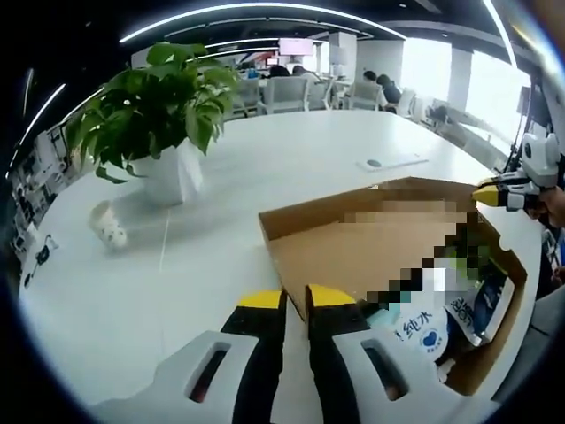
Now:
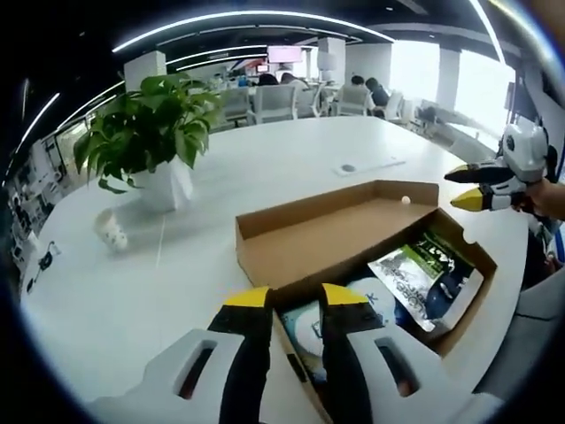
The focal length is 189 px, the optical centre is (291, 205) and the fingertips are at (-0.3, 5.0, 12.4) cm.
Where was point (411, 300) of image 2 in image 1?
[461, 313]
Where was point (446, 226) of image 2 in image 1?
[484, 231]
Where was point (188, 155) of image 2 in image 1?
[200, 138]
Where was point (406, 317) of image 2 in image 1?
[457, 331]
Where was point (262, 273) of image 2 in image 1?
[291, 277]
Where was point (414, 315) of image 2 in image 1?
[464, 329]
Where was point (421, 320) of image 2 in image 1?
[470, 335]
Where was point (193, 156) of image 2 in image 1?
[206, 139]
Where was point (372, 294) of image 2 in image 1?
[425, 309]
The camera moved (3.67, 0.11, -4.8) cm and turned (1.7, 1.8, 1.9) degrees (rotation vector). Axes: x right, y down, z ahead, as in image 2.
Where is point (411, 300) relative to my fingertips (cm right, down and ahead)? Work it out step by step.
Same point in image 1: (461, 313)
Lens distortion: too large to triangulate
Depth ≈ 15.4 cm
Right of the camera ≈ 13.0 cm
Down from the camera ≈ 10.3 cm
Offset = (right, down, depth) − fingertips = (13.0, 10.3, 15.4) − (-0.3, 5.0, 12.4) = (13.3, 5.3, 3.0) cm
Would closing now pinch that exact spot? no
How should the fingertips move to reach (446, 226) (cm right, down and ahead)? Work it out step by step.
Same point in image 1: (484, 231)
Lens distortion: too large to triangulate
Depth ≈ 22.2 cm
Right of the camera ≈ 24.7 cm
Down from the camera ≈ 3.3 cm
Offset = (right, down, depth) − fingertips = (24.7, 3.3, 22.2) − (-0.3, 5.0, 12.4) = (25.0, -1.7, 9.8) cm
Would closing now pinch that exact spot? no
